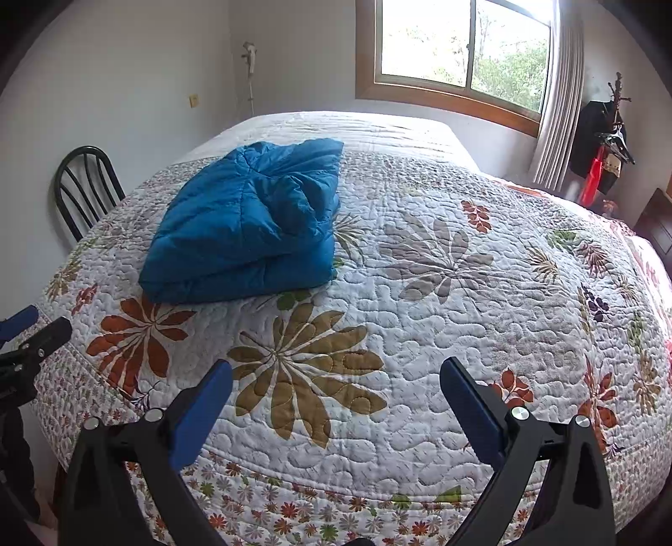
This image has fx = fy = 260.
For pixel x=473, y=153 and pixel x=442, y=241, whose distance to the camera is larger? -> pixel x=473, y=153
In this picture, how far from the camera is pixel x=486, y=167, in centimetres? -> roughly 163.6 centimetres
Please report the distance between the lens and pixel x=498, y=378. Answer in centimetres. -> roughly 20.2 centimetres
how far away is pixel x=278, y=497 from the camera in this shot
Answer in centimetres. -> roughly 14.3 centimetres
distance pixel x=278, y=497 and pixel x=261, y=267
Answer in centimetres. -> roughly 21.6 centimetres
